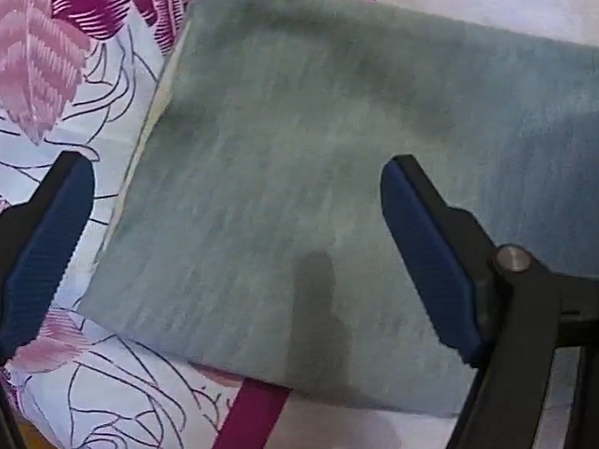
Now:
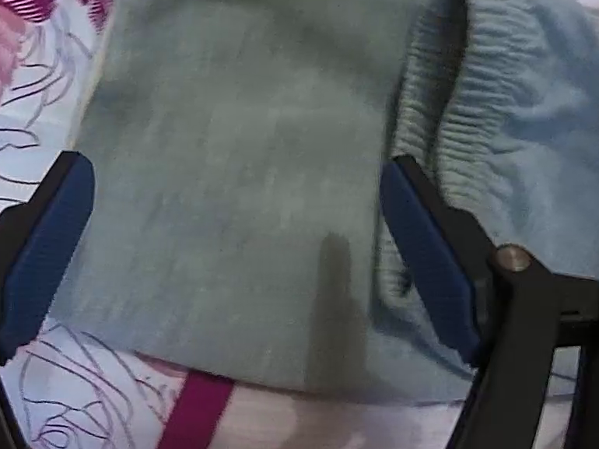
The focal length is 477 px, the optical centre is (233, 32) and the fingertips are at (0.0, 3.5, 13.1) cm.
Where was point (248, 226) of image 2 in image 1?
[304, 244]
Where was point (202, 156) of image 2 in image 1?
[264, 177]
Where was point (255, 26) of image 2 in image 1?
[315, 56]
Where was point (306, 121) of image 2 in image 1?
[359, 148]
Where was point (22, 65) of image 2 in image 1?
[86, 81]
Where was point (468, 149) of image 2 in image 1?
[499, 181]
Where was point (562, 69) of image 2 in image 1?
[588, 109]
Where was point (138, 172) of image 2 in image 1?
[201, 191]
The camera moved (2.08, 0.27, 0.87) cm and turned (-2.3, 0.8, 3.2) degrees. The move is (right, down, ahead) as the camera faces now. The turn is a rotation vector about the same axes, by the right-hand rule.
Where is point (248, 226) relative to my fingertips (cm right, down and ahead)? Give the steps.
Same point in image 1: (304, 244)
Lens distortion: too large to triangulate
Depth ≈ 14.1 cm
Right of the camera ≈ 0.5 cm
Down from the camera ≈ 6.1 cm
Offset = (right, down, depth) - fingertips = (0.5, 6.1, 14.1) - (0.0, 3.5, 13.1) = (0.5, 2.6, 1.0) cm
Is that point where the fingertips would close? no
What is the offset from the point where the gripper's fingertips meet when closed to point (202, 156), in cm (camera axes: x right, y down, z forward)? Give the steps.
Same point in image 1: (264, 177)
Lens distortion: small
Corrected for the turn = (264, 177) rotated by (2.3, -0.8, -3.2) degrees = (264, 154)
Disparity in x = 264 - 202 = 62 px
Pixels from centre = 264 - 233 = 31 px
Depth = (focal length * move right - pixels from centre * move ahead) / disparity = (477 * 2.08 - 31 * 0.87) / 62 = (992.16 - 26.97) / 62 = 965.19 / 62 = 15.6 cm
Right of the camera = (x - centre x) * depth / focal length = (202 - 233) * 15.6 / 477 = -1.0 cm
Down from the camera = (y - centre y) * depth / focal length = (156 - 32) * 15.6 / 477 = 4.1 cm
Offset = (right, down, depth) - fingertips = (-1.0, 4.1, 15.6) - (0.0, 3.5, 13.1) = (-1.0, 0.6, 2.5) cm
Is that point where the fingertips would close? no
